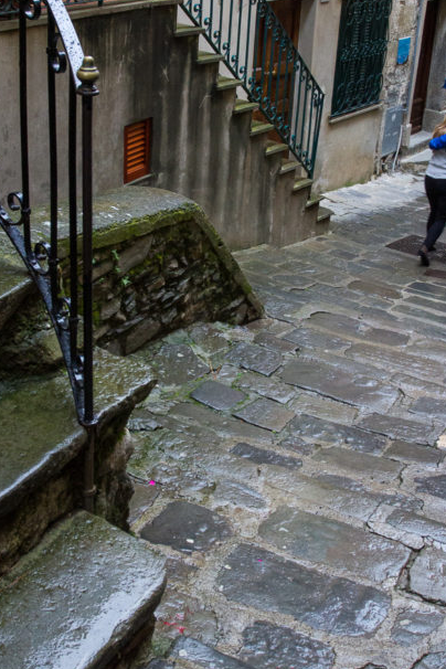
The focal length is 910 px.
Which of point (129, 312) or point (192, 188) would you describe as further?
point (192, 188)

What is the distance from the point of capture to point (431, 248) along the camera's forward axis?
855cm

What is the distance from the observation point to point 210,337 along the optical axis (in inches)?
201

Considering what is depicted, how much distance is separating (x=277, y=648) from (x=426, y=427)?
2078 millimetres

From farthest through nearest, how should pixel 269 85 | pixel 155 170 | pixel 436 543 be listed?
pixel 269 85 > pixel 155 170 > pixel 436 543

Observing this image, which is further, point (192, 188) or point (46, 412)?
point (192, 188)

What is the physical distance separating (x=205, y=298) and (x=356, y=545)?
209 centimetres

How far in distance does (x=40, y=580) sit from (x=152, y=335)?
254cm

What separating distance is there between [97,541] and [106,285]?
1929 millimetres

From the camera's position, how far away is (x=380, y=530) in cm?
357

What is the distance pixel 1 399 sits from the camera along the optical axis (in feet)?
8.62

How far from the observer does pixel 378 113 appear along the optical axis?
12.4 m

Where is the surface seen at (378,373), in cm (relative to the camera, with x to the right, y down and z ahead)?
(89, 22, 525)

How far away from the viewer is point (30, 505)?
235 cm

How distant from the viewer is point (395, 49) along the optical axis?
12.2 metres

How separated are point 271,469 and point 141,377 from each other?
125cm

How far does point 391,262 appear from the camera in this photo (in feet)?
28.4

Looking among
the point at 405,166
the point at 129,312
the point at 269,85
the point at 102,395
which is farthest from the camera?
the point at 405,166

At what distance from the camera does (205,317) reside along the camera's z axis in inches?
206

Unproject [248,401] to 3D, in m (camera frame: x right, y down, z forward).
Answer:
(0.13, 0.33, 4.52)

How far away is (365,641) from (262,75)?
6007 millimetres

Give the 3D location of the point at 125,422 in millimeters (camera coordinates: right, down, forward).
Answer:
(-290, 259, 2718)

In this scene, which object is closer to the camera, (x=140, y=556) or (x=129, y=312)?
(x=140, y=556)
